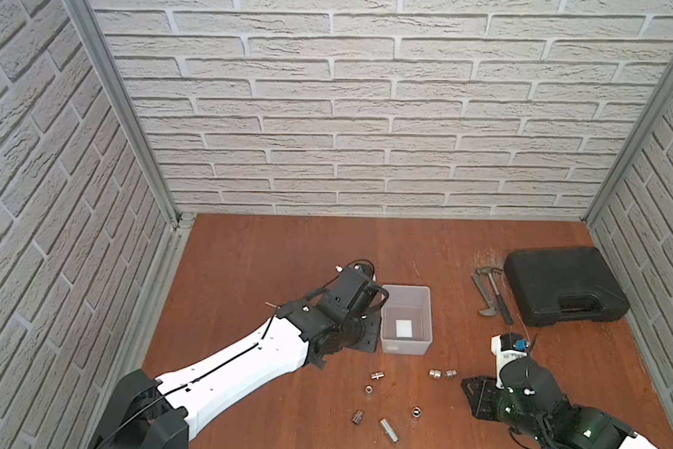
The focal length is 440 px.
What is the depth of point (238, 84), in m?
0.97
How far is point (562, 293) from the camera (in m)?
1.00
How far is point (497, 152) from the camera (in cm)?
110.5
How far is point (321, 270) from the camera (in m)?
1.11
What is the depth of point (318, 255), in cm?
115.6
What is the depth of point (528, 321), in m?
1.00
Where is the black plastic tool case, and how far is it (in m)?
(552, 286), 1.015 m
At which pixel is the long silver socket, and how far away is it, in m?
(386, 426), 0.860 m
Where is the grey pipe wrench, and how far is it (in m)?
(480, 278), 1.100 m
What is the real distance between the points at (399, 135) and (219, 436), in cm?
77.9
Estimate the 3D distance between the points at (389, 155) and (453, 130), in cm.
16.8
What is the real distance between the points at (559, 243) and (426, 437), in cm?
66.0
